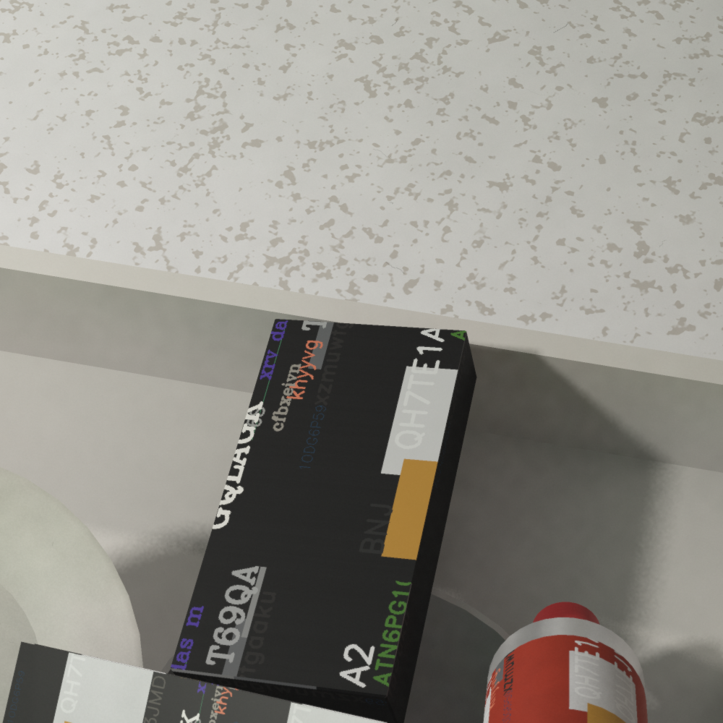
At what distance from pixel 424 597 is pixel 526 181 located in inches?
12.74

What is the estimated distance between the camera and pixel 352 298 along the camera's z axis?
35.00 inches

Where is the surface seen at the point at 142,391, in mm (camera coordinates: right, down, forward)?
(-113, 15, 850)

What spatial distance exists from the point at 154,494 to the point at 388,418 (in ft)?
0.500

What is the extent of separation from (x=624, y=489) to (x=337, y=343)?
170mm

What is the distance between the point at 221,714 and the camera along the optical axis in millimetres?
612

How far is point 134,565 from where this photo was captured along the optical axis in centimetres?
79.0

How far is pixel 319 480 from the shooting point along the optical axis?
0.709 meters

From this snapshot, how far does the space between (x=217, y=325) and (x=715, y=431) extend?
9.71 inches

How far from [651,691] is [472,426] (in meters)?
0.162

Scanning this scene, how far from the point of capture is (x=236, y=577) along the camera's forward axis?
0.688 m

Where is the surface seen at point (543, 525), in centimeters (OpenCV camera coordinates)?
(8.8, 8.0, 80.1)

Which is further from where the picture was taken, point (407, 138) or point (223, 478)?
point (407, 138)

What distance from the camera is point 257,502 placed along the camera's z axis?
70.8 centimetres

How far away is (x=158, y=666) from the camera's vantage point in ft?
2.488

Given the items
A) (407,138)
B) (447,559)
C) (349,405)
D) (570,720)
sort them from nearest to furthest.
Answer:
(570,720) < (349,405) < (447,559) < (407,138)

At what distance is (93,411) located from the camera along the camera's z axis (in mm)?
843

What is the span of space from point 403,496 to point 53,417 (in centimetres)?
22.9

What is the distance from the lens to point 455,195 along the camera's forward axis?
932 millimetres

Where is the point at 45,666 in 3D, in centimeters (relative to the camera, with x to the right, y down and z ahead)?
(-12.5, 12.1, 65.5)

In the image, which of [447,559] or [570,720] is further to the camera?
[447,559]

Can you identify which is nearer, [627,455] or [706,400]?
[706,400]

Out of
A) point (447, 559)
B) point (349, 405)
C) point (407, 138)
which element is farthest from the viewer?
point (407, 138)
